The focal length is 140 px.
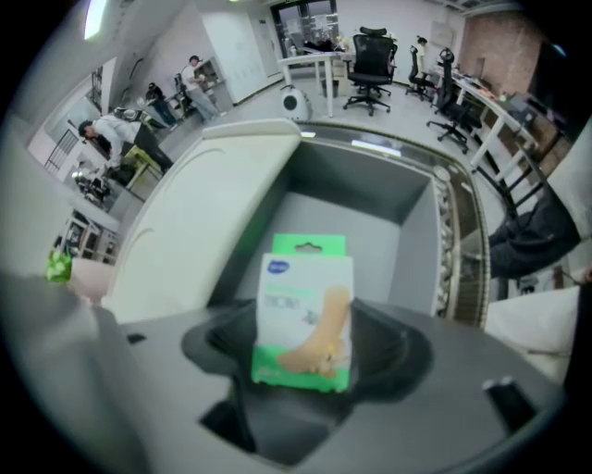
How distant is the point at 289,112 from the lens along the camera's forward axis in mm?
1422

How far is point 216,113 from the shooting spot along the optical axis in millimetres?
2364

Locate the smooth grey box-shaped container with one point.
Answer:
(370, 214)

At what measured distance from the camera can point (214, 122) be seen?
234.3 centimetres

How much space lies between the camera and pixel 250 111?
2151 mm

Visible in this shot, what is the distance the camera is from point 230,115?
2.31 meters

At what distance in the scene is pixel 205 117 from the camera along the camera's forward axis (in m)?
2.30

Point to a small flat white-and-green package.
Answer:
(302, 318)
